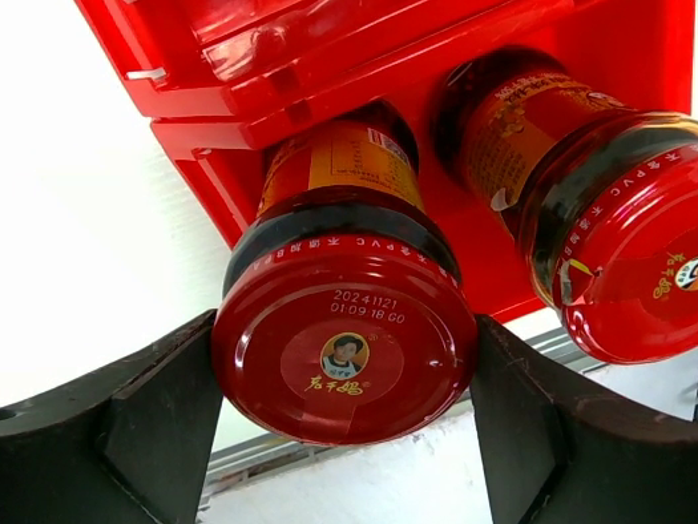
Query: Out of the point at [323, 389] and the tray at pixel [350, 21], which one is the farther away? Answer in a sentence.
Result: Given the point at [323, 389] and the tray at pixel [350, 21], the farther one from the lens is the tray at pixel [350, 21].
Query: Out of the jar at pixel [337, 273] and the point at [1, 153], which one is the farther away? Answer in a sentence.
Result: Given the jar at pixel [337, 273] and the point at [1, 153], the farther one from the lens is the point at [1, 153].
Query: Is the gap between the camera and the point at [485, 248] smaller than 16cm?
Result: no
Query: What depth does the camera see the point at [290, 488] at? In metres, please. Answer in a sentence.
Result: The estimated depth of the point at [290, 488] from the camera is 0.370m.
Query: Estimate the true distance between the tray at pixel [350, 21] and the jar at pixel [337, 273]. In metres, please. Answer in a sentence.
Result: A string stretched from the tray at pixel [350, 21] to the jar at pixel [337, 273] would measure 0.082m.
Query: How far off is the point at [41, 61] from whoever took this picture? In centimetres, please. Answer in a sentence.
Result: From the lens, the point at [41, 61] is about 20.7cm away.
